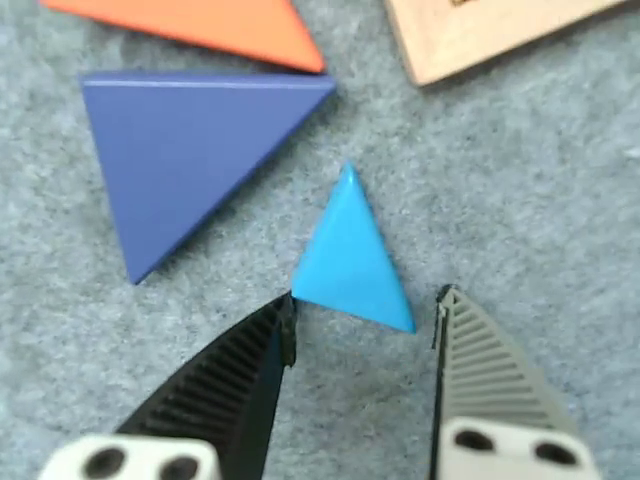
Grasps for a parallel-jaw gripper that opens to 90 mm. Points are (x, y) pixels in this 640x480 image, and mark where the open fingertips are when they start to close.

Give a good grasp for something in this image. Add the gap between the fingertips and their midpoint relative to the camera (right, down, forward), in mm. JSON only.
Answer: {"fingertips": [[254, 316], [450, 203]], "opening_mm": 58, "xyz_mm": [6, 6, 111]}

